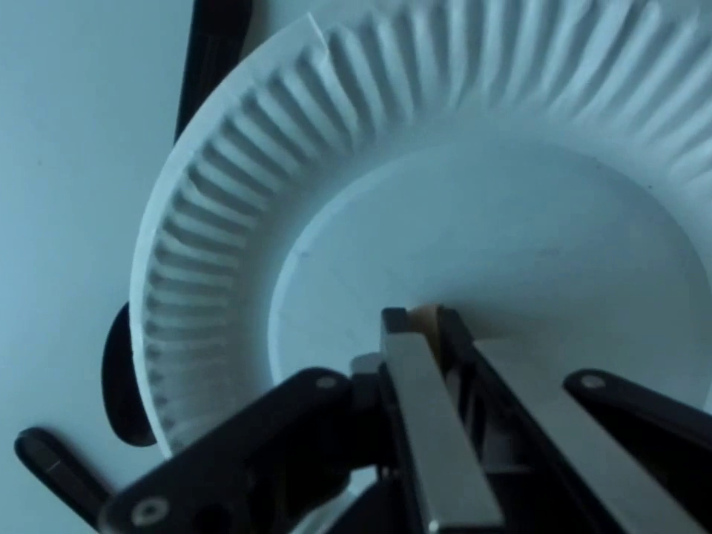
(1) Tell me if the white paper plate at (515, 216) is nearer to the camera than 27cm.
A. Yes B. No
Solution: A
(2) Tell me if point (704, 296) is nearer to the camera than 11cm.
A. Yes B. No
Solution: B
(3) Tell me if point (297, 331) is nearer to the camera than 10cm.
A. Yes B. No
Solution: B
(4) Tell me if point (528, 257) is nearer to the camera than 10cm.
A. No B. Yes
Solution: A
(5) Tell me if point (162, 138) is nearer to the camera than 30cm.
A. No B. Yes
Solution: B
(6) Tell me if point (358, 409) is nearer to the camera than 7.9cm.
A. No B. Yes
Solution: A
